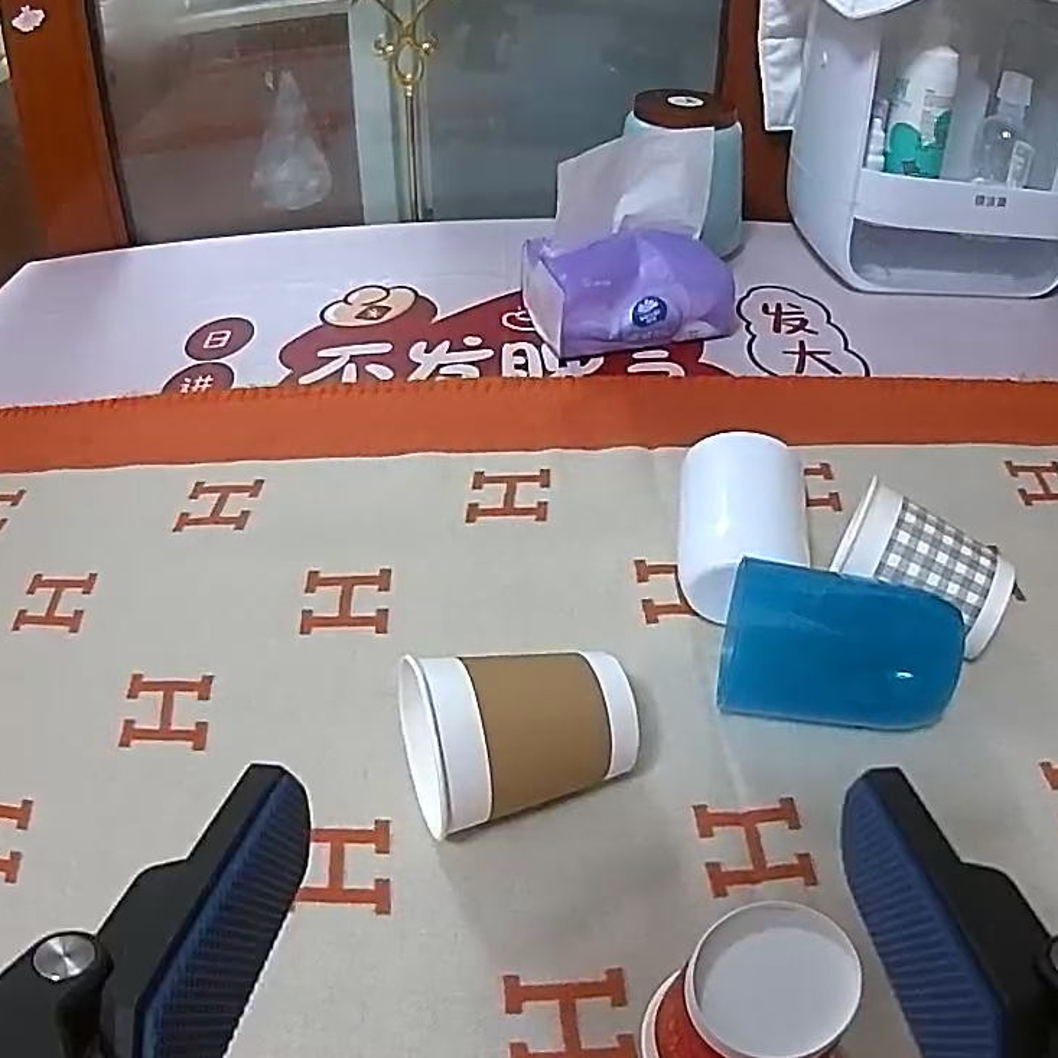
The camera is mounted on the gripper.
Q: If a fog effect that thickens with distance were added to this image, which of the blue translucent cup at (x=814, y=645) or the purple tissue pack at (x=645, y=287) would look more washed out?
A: the purple tissue pack
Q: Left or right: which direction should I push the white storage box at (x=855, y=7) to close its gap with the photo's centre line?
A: left
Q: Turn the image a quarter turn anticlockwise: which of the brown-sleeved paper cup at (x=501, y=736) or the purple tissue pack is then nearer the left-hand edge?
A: the purple tissue pack
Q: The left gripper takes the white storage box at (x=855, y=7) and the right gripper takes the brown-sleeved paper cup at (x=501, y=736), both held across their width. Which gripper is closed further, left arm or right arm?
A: right arm
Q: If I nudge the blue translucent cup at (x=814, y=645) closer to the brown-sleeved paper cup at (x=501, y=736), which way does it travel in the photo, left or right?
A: left
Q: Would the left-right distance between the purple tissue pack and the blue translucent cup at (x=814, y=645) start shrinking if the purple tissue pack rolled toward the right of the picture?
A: yes
